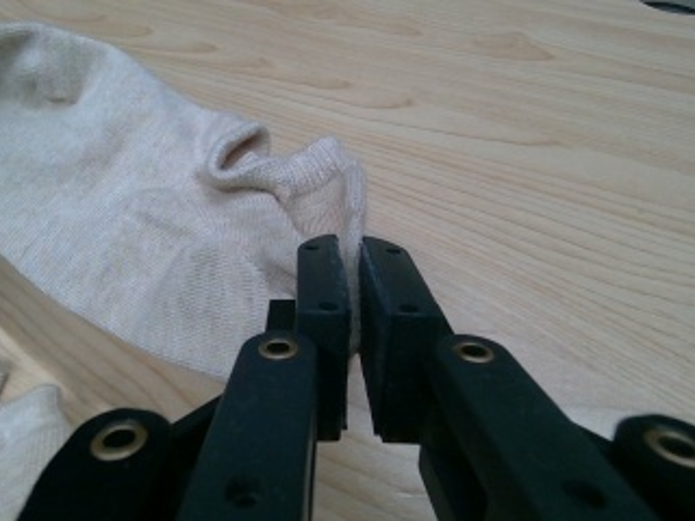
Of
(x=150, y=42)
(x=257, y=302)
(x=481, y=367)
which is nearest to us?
(x=481, y=367)

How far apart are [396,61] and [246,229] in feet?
0.56

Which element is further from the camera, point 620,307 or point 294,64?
point 294,64

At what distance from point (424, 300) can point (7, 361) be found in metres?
0.14

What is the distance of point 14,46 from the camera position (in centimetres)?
14.3

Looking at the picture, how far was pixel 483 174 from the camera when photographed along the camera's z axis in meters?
0.19

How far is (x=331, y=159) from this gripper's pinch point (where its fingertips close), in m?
0.03

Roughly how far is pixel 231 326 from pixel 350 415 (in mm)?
53

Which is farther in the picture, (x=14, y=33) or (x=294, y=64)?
(x=294, y=64)

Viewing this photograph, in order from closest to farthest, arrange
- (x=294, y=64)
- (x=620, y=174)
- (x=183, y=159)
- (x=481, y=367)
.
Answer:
(x=481, y=367) → (x=183, y=159) → (x=620, y=174) → (x=294, y=64)

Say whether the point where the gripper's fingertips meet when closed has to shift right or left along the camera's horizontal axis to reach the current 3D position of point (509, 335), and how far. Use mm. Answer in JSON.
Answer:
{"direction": "right", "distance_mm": 50}

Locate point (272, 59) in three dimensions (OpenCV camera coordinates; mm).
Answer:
(-40, -106, 246)

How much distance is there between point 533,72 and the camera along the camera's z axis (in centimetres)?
23.1

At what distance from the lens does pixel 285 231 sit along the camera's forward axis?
0.11m

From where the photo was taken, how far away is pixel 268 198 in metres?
0.11

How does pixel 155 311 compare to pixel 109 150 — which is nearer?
pixel 155 311

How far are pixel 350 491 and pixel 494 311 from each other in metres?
0.07

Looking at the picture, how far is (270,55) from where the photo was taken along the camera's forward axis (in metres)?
0.25

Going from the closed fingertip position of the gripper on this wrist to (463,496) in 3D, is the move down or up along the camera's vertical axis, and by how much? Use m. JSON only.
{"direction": "down", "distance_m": 0.024}

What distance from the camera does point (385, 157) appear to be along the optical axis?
199mm

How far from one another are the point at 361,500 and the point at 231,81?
0.20 meters

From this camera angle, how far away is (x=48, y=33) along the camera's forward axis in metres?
0.14

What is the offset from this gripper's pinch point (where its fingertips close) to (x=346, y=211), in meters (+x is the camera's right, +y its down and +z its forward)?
(0.000, -0.018, 0.001)

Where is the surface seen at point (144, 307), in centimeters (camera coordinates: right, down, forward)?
(-4.5, 1.0, 10.1)

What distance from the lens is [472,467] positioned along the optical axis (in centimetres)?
6.3

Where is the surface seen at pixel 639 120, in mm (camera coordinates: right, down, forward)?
(122, -59, 208)

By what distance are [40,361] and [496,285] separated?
152 millimetres
